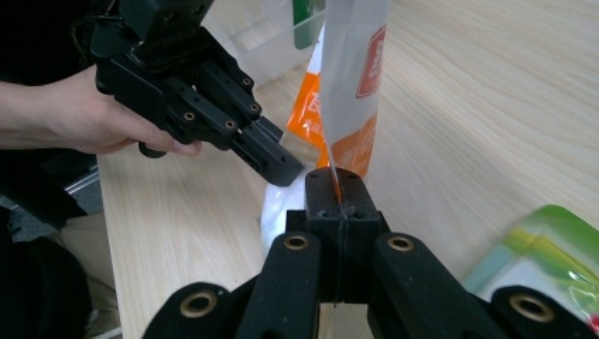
Q: Compute the depth of the spot at column 384, row 110 in camera coordinates.
A: 288 millimetres
Q: does the spot at column 199, row 221 sit closer to the lens than the spot at column 295, row 298 does
Write 1 for yes and 0 for no.
A: 0
Q: So is the spot at column 158, row 120 further from the camera than 80 millimetres, would you say? Write 1 for yes and 0 for no.
A: 1
Q: Range to the spot at column 466, row 174?
A: 235 millimetres
